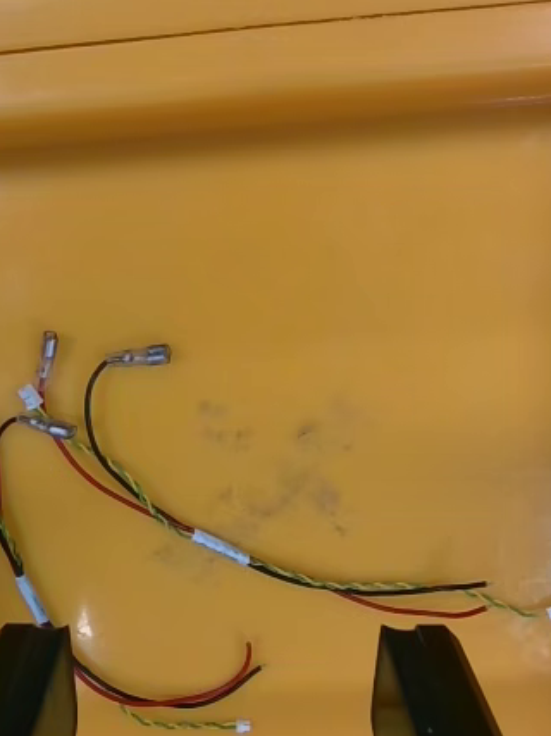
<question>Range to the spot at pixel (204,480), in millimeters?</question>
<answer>258</answer>
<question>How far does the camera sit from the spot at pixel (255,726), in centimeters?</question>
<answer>29.3</answer>
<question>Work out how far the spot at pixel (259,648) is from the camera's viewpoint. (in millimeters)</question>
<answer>281</answer>
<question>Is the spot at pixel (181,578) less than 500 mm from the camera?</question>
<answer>yes</answer>
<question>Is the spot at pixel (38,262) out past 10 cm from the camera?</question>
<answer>yes</answer>
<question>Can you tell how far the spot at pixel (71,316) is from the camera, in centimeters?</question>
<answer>23.8</answer>
